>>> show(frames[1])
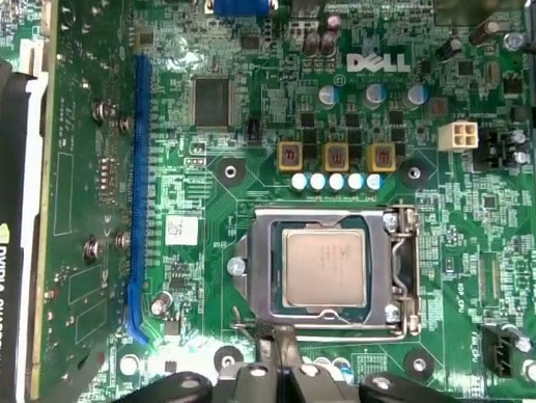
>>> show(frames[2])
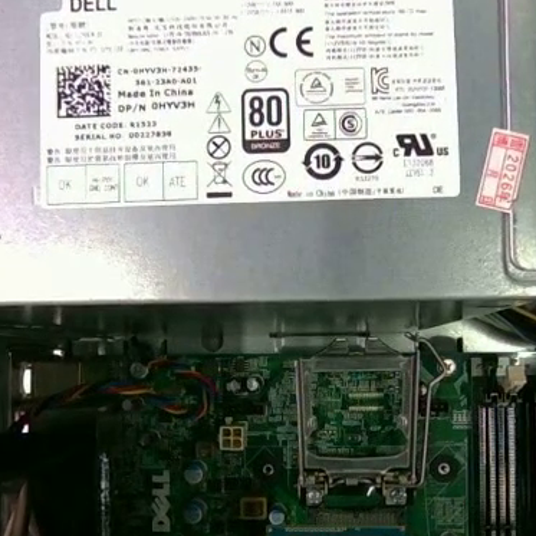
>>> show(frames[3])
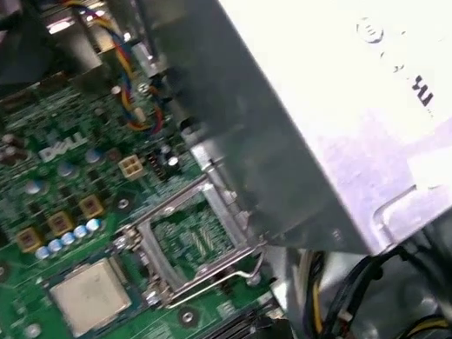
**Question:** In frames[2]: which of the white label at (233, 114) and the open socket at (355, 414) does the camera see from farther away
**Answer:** The open socket is the farther one.

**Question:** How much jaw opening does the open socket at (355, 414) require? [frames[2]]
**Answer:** roughly 4.9 cm

